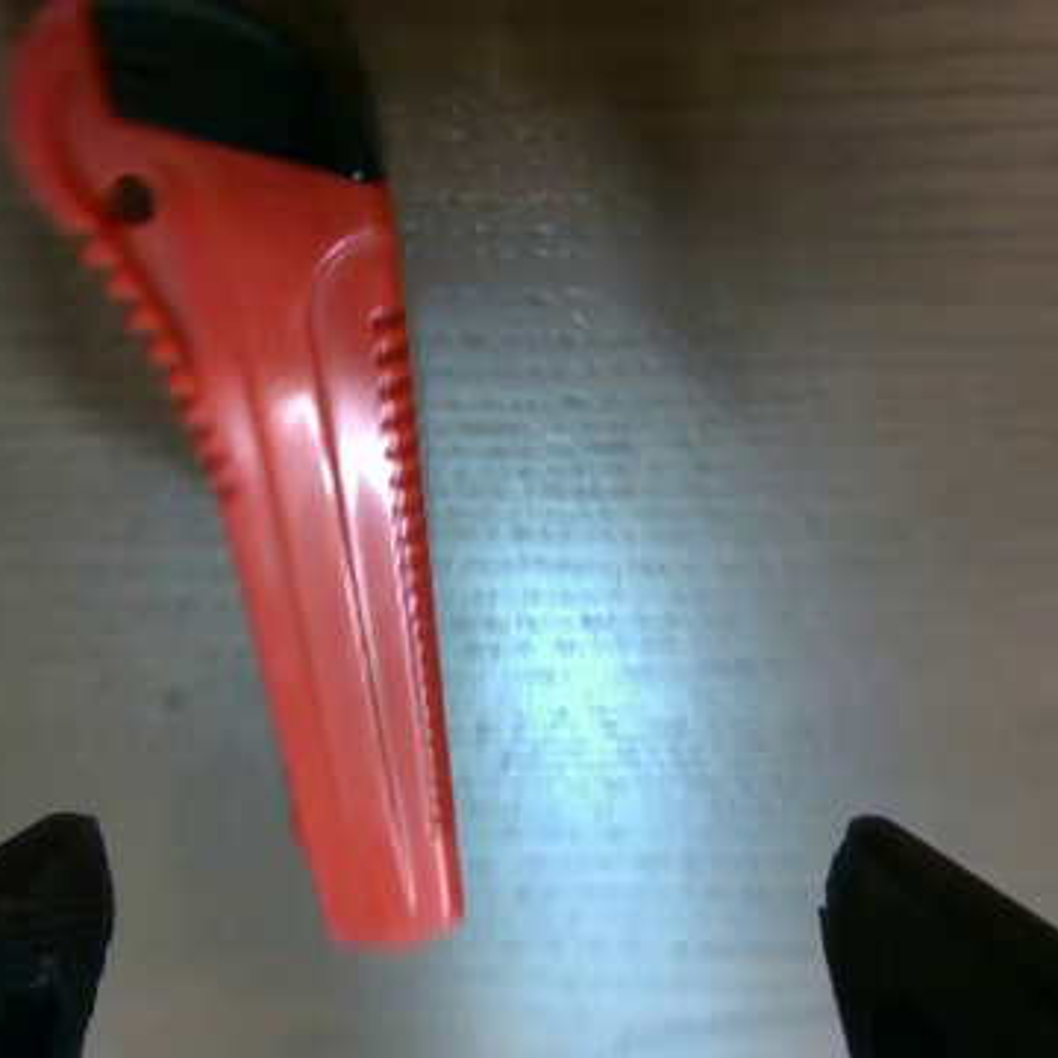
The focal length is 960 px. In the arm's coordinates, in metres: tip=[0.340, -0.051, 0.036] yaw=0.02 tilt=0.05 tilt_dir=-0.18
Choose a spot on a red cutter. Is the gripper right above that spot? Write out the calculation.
Red cutter: at (195, 148)
Where the gripper would land: (439, 656)
Gap right in the picture ≈ -0.024 m
Gap up in the picture ≈ 0.063 m
Picture right, in the arm's axes = (cos(yaw), sin(yaw)) = (cos(0.02), sin(0.02)) = (1.000, 0.020)
Picture up, in the arm's axes = (-sin(yaw), cos(yaw)) = (-0.020, 1.000)
Move = gap right × picture right + gap up × picture up = -0.024 × (1.000, 0.020) + 0.063 × (-0.020, 1.000) = (-0.025, 0.063) m
Goal = tip + move = (0.340, -0.051) + (-0.025, 0.063) = (0.315, 0.012) m
Distance to move = √((-0.025)² + 0.063²) = 0.068 m
Lined up (within 0.02 m)? 0.068 ≥ 0.02, so no
